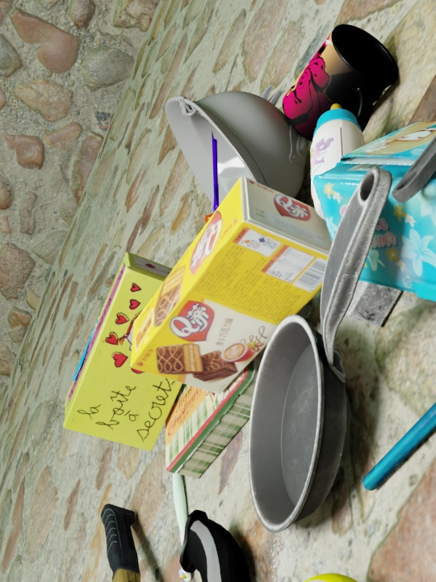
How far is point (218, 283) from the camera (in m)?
0.69
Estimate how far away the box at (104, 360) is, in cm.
91.3
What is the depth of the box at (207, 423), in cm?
86.9
